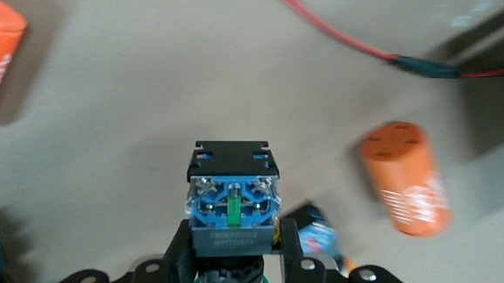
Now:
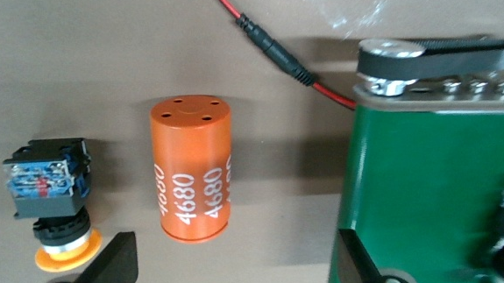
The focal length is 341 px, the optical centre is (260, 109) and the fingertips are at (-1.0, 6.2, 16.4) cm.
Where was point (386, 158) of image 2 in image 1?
out of view
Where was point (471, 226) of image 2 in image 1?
out of view
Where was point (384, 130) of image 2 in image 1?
out of view
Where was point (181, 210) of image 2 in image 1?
[423, 214]
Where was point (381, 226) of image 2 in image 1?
out of view
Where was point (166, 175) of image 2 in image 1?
[401, 194]
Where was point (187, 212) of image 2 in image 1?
[427, 213]
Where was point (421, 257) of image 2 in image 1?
out of view
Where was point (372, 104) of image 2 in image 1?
out of view
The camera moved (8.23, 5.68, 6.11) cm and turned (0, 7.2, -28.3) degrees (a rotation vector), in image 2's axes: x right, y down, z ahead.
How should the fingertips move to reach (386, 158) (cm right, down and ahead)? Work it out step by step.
In image 1: out of view, so can't triangulate
Estimated depth ≈ 16.6 cm
Right of the camera = (x − centre x) × depth ÷ focal length = (386 − 260) × 16.6 ÷ 341 = 6.1 cm
Down from the camera = (y − centre y) × depth ÷ focal length = (158 − 109) × 16.6 ÷ 341 = 2.4 cm
From the fingertips = (right, down, depth) − fingertips = (6.1, 2.4, 16.6) − (-1.0, 6.2, 16.4) = (7.1, -3.8, 0.2) cm
Between the fingers? no
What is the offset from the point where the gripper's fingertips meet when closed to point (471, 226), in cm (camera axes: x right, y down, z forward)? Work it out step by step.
In image 1: out of view, so can't triangulate
Estimated depth ≈ 18.9 cm
Right of the camera ≈ 11.8 cm
Down from the camera ≈ 6.6 cm
From the fingertips = (right, down, depth) − fingertips = (11.8, 6.6, 18.9) − (-1.0, 6.2, 16.4) = (12.8, 0.4, 2.5) cm
Between the fingers? no
